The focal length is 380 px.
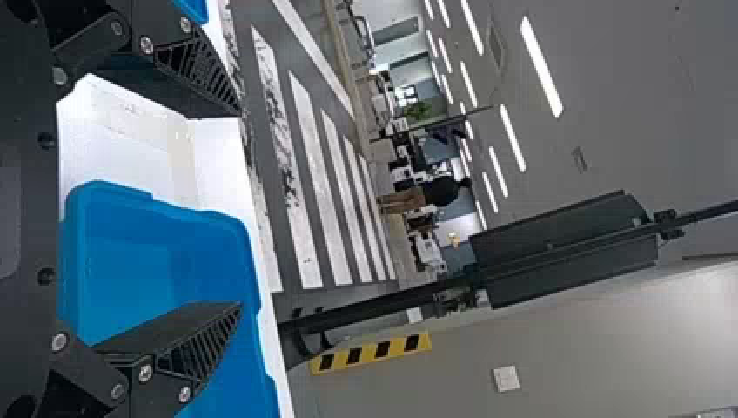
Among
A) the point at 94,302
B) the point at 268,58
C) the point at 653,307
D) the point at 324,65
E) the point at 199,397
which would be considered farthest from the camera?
the point at 324,65

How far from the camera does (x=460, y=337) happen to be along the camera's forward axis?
7.453ft

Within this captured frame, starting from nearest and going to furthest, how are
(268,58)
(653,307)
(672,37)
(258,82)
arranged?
(653,307) < (672,37) < (258,82) < (268,58)

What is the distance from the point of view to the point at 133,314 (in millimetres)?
385

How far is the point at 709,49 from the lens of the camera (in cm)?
214.1

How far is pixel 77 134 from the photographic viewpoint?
1.255ft

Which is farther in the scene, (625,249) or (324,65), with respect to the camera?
(324,65)

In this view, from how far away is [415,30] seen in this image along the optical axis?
727.8 cm

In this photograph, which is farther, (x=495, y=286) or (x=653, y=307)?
(x=653, y=307)

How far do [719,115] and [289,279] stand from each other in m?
2.80

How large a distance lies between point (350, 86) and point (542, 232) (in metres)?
5.94

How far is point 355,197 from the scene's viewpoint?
5215mm

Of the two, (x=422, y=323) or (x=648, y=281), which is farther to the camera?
(x=422, y=323)

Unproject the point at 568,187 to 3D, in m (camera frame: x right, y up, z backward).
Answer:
(2.429, 0.252, -4.731)

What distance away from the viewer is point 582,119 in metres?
3.88

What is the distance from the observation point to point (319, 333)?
8.699 ft

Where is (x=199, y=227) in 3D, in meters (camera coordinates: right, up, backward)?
(-0.202, -0.023, -0.433)

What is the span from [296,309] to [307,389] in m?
0.49

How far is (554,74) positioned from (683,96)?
1928 mm

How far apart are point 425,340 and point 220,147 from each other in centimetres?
199.2

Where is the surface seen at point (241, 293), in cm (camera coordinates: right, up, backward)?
(-16.7, -10.8, -47.0)

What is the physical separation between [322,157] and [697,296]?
3308 mm

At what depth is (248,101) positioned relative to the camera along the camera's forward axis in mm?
2667
